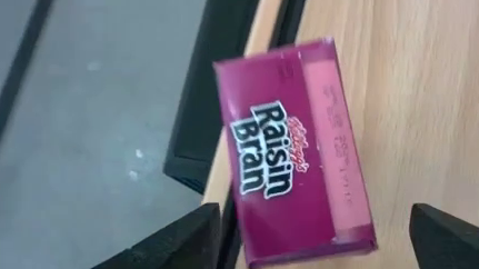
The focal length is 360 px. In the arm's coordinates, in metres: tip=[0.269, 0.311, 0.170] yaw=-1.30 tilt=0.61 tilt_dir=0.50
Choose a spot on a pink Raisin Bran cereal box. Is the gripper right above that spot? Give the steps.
Pink Raisin Bran cereal box: pixel (292, 152)
Where the gripper would land: (318, 219)
Offset right in the image: about -0.008 m
Offset up in the image: about 0.021 m
Image right, in the arm's axes = (cos(yaw), sin(yaw)) = (cos(-1.30), sin(-1.30)) = (0.267, -0.964)
Image up, in the arm's axes = (-sin(yaw), cos(yaw)) = (0.964, 0.267)
Move = offset right * image right + offset up * image up = -0.008 * (0.267, -0.964) + 0.021 * (0.964, 0.267) = (0.018, 0.013) m
Goal = tip + move = (0.269, 0.311) + (0.018, 0.013) = (0.287, 0.324) m
Distance to move = sqrt(0.018^2 + 0.013^2) = 0.022 m
Lined up (within 0.02 m)? 0.022 >= 0.02, so no
